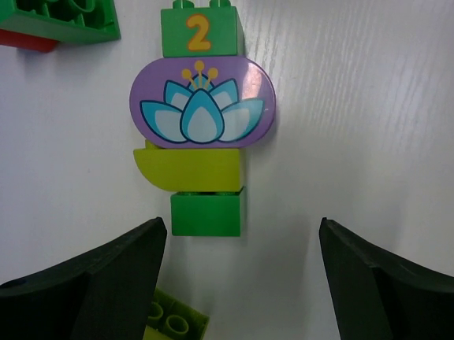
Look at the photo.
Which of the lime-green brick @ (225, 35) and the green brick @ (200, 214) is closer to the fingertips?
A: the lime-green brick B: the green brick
B: the green brick

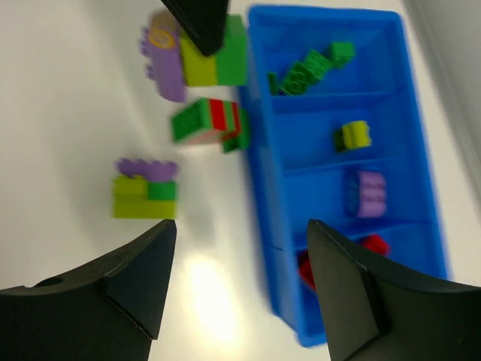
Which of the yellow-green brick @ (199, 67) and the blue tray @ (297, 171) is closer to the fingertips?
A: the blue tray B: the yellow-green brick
B: the yellow-green brick

